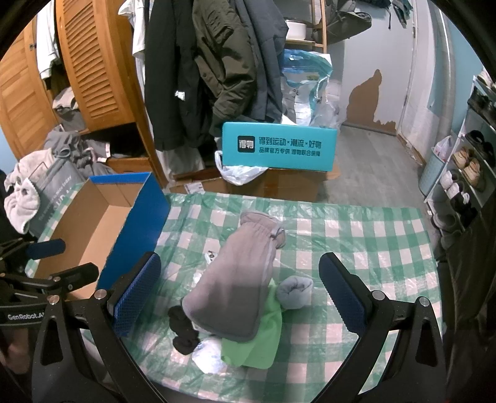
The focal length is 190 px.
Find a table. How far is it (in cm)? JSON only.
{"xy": [371, 248], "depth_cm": 31.9}
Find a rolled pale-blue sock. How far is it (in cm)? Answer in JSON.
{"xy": [294, 291], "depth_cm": 25.9}
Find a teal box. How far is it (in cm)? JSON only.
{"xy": [279, 145], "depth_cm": 53.8}
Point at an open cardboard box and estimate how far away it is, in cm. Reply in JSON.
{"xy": [92, 227], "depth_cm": 39.8}
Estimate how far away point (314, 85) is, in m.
0.45
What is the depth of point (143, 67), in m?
0.52
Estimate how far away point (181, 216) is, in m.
0.40
